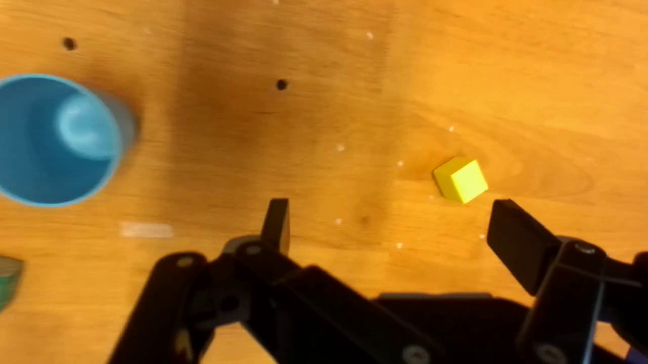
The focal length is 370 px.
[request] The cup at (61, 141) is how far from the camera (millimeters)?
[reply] About 270 millimeters from the camera.
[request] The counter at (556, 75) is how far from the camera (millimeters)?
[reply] About 356 millimeters from the camera.
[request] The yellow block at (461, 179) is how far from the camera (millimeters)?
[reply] About 336 millimeters from the camera.
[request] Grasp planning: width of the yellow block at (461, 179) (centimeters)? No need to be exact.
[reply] I'd say 4 centimeters.
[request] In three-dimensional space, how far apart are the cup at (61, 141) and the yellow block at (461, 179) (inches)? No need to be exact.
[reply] Just about 13 inches.
